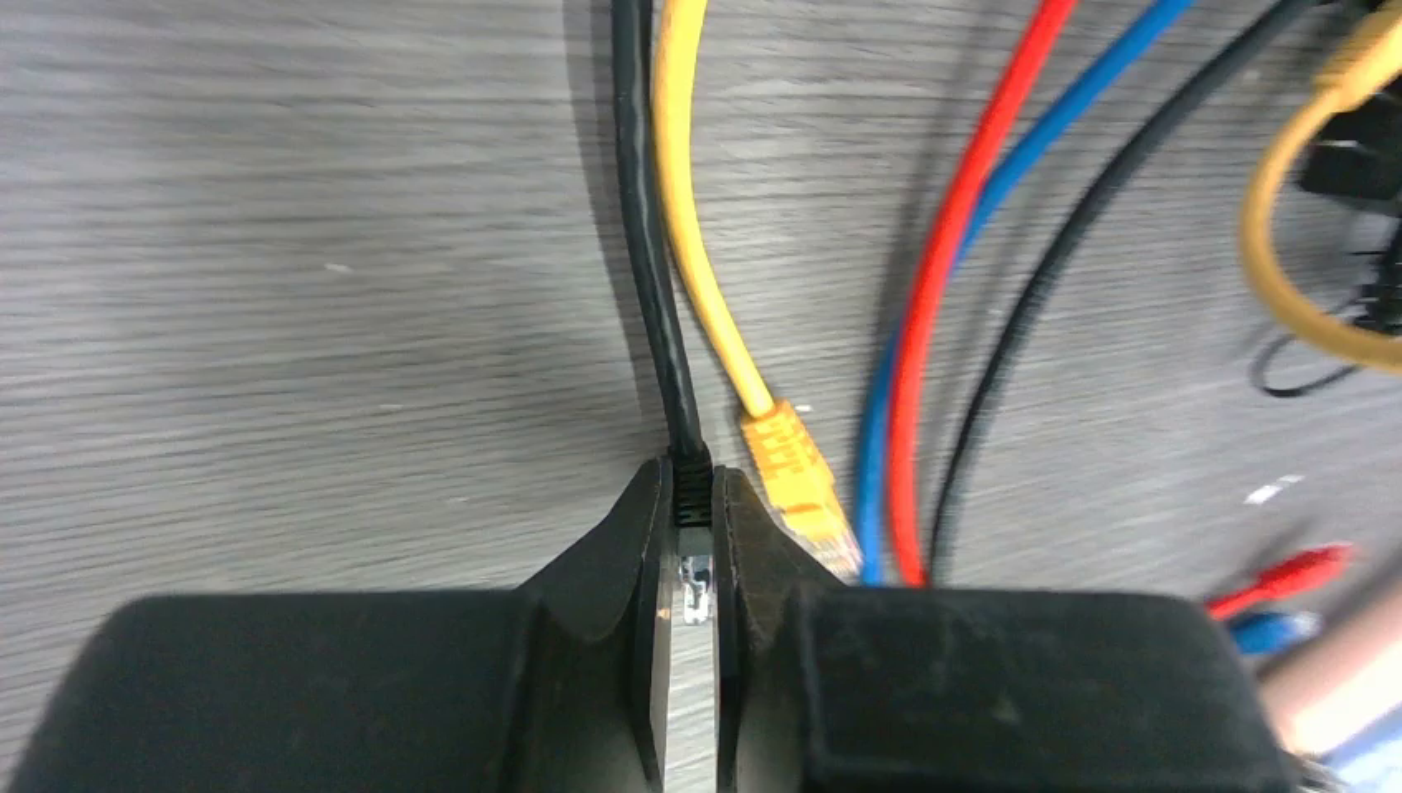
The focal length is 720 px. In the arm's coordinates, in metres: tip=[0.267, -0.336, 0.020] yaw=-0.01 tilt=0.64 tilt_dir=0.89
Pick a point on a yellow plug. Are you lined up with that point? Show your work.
Yellow plug: pixel (796, 474)
Spot straight below the gripper: (670, 469)
Offset right in the picture ≈ 0.023 m
Offset up in the picture ≈ 0.000 m
Picture right, in the arm's axes = (cos(yaw), sin(yaw)) = (cos(-0.01), sin(-0.01)) = (1.000, -0.010)
Picture up, in the arm's axes = (-sin(yaw), cos(yaw)) = (0.010, 1.000)
Move = offset right · picture right + offset up · picture up = 0.023 · (1.000, -0.010) + 0.000 · (0.010, 1.000) = (0.023, 0.000) m
New position = tip + move = (0.267, -0.336) + (0.023, 0.000) = (0.290, -0.336) m
Length of the move = √(0.023² + 0.000²) = 0.023 m
Lined up (within 0.02 m)? 0.023 ≥ 0.02, so no
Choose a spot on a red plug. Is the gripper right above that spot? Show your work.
Red plug: pixel (1316, 565)
Spot straight below the gripper: (670, 469)
Offset right in the picture ≈ 0.270 m
Offset up in the picture ≈ -0.093 m
Picture right, in the arm's axes = (cos(yaw), sin(yaw)) = (cos(-0.01), sin(-0.01)) = (1.000, -0.010)
Picture up, in the arm's axes = (-sin(yaw), cos(yaw)) = (0.010, 1.000)
Move = offset right · picture right + offset up · picture up = 0.270 · (1.000, -0.010) + (-0.093) · (0.010, 1.000) = (0.269, -0.096) m
New position = tip + move = (0.267, -0.336) + (0.269, -0.096) = (0.536, -0.432) m
Length of the move = √(0.269² + (-0.096)²) = 0.286 m
Lined up (within 0.02 m)? 0.286 ≥ 0.02, so no
